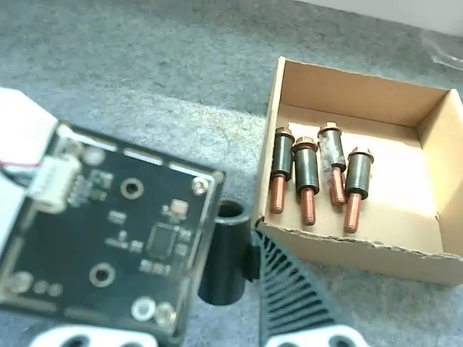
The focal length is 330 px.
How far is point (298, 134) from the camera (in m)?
0.294
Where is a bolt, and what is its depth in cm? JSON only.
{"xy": [304, 148], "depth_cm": 26.5}
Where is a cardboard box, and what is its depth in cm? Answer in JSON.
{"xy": [409, 236], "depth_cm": 24.9}
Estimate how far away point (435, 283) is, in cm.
23.1
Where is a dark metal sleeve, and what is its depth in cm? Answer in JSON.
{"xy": [222, 282], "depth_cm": 11.1}
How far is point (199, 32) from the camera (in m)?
0.364
